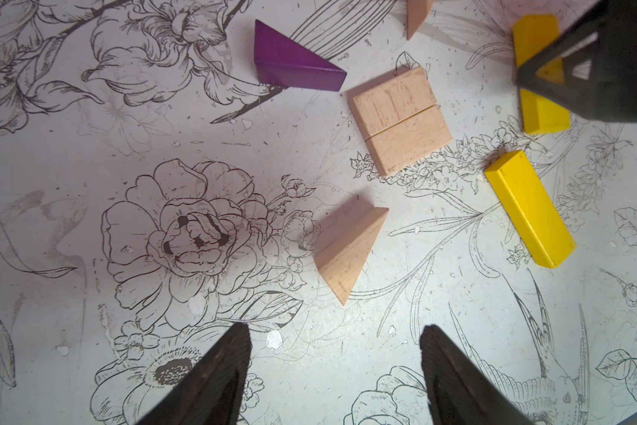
**Question:** How long do you think the short yellow bar at (512, 176) is? Tell me briefly.
**Answer:** About 3.7 inches.

**Question:** Tell me how far into the scene the short yellow bar at (512, 176) sits, measured from the camera. Answer in a sentence.
**Answer:** I'd estimate 7.9 inches.

